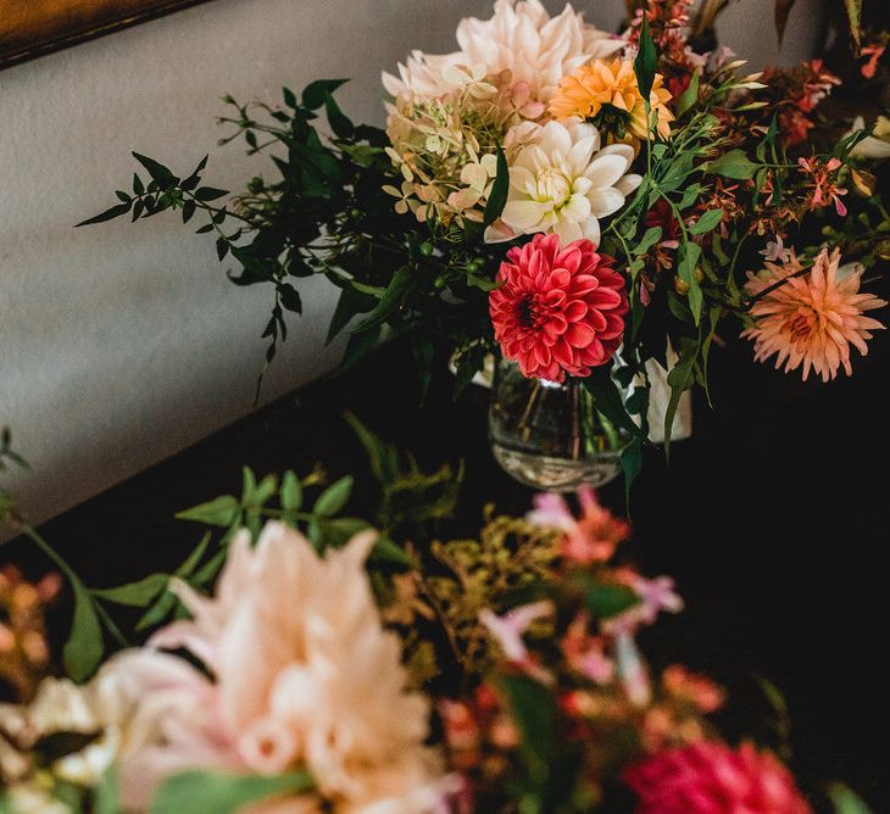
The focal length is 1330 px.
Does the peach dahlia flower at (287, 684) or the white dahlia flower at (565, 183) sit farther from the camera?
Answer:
The white dahlia flower.
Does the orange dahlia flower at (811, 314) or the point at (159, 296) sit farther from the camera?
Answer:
The point at (159, 296).
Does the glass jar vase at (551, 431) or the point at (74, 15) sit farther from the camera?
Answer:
The glass jar vase at (551, 431).
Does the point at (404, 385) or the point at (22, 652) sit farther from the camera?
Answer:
The point at (404, 385).
